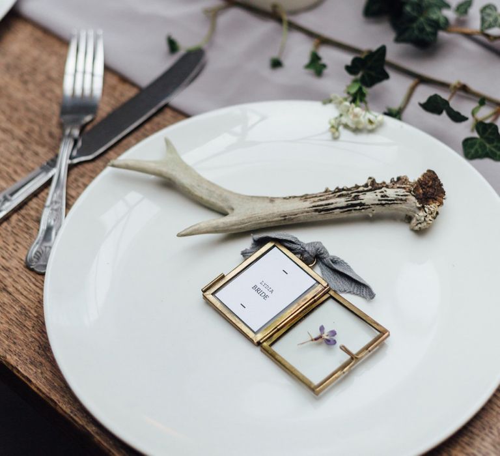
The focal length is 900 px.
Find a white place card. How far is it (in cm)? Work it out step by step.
Position in the image: (265, 288)
Endpoints: (228, 308), (301, 269)
Size in the image = sqrt((301 - 228)**2 + (308 - 269)**2) = 83 px
Physical size ~ 4.5 cm
Depth = focal length * physical size / size in the image = 900 * 4.5 / 83 = 48.8 cm
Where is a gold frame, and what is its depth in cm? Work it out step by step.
Position in the image: (293, 318)
Endpoints: (214, 279), (366, 355)
Size in the image = sqrt((366 - 214)**2 + (355 - 279)**2) = 170 px
Physical size ~ 9.1 cm
Depth = focal length * physical size / size in the image = 900 * 9.1 / 170 = 48.2 cm
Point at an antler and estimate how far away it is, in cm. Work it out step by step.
Position in the image: (302, 206)
Endpoints: (109, 164), (440, 206)
Size in the image = sqrt((440 - 109)**2 + (206 - 164)**2) = 334 px
Physical size ~ 19.1 cm
Depth = focal length * physical size / size in the image = 900 * 19.1 / 334 = 51.5 cm
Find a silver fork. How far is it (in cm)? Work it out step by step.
Position in the image: (72, 126)
Endpoints: (39, 272), (92, 30)
Size in the image = sqrt((92 - 39)**2 + (272 - 30)**2) = 248 px
Physical size ~ 17.2 cm
Depth = focal length * physical size / size in the image = 900 * 17.2 / 248 = 62.4 cm
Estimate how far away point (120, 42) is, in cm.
67.1
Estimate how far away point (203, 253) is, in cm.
51.4
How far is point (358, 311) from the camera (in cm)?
47.6
